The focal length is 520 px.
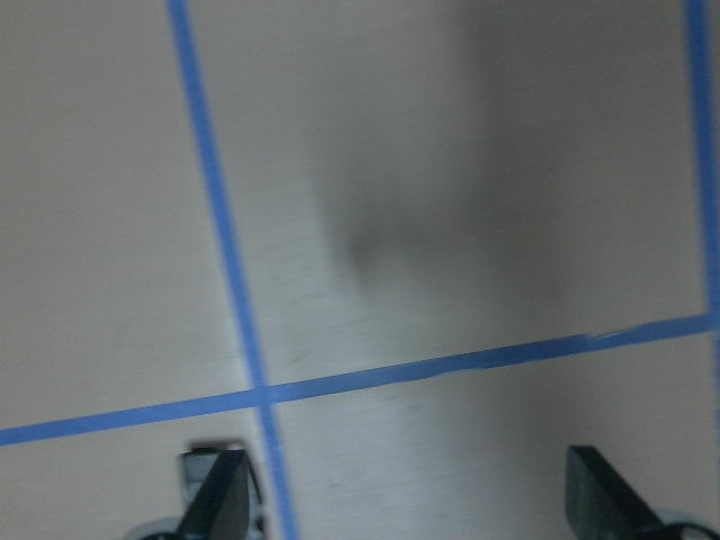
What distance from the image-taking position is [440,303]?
0.274 meters

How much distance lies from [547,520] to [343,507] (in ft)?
0.372

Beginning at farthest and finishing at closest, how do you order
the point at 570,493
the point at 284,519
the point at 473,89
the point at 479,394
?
the point at 284,519, the point at 479,394, the point at 473,89, the point at 570,493

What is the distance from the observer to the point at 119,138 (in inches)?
10.79

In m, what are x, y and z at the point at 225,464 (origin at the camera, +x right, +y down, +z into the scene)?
(-0.036, 0.050, 0.135)

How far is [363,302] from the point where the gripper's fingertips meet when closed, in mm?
125

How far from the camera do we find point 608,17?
0.244 m

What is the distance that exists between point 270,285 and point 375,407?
8.8 centimetres

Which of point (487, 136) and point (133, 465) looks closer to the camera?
point (487, 136)

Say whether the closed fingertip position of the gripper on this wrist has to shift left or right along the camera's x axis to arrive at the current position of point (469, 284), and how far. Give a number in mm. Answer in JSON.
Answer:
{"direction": "right", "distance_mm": 43}

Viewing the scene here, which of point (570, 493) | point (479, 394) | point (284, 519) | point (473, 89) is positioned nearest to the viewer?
point (570, 493)

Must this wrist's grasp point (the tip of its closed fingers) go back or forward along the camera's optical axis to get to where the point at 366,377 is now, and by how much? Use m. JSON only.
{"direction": "forward", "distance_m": 0.124}

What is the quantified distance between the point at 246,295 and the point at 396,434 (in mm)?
112

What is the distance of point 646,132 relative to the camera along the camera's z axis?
25.1 centimetres

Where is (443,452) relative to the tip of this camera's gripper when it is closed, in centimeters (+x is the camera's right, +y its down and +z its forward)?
(3.2, 4.2, 12.7)

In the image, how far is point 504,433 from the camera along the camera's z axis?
28.2 centimetres

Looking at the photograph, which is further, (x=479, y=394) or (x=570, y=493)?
(x=479, y=394)

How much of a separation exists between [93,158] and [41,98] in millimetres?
41

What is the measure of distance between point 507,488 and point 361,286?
0.138 metres

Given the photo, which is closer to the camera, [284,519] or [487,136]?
[487,136]

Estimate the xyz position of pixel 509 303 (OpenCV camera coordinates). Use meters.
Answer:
(0.076, 0.016, 0.271)

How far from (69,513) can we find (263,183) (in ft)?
0.766

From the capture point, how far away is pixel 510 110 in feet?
0.837

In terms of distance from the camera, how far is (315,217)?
272mm

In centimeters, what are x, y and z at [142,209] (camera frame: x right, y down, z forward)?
(-11.8, -3.3, 27.9)

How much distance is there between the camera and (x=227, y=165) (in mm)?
272

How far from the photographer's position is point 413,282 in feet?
0.897
